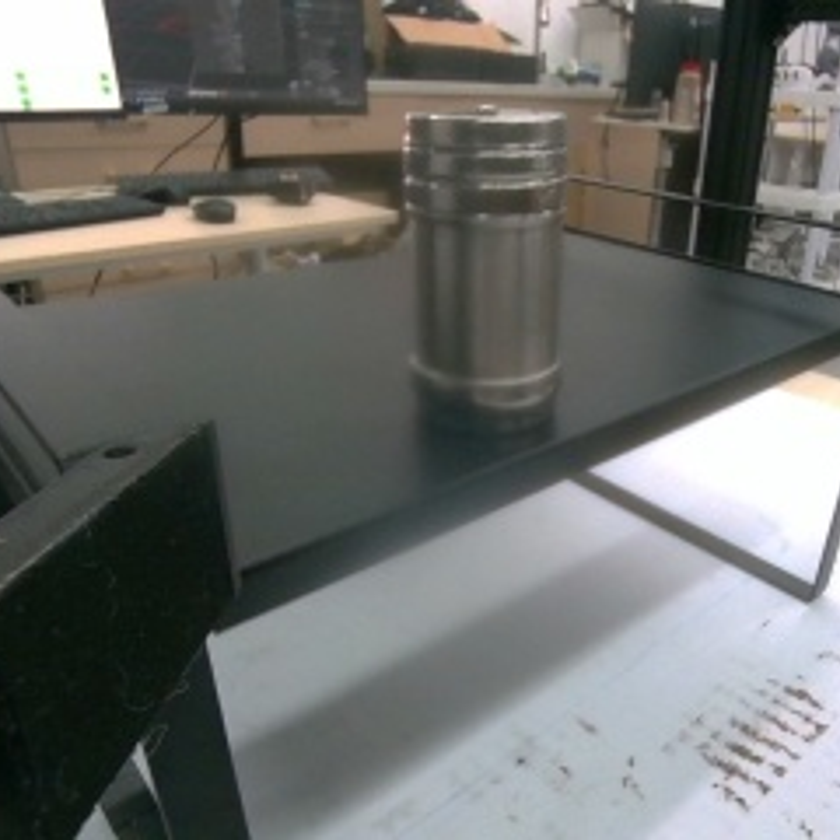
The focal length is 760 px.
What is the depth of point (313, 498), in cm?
17.2
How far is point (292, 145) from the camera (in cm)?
244.6
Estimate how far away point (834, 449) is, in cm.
53.9
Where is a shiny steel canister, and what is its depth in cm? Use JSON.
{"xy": [484, 155], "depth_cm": 17.2}
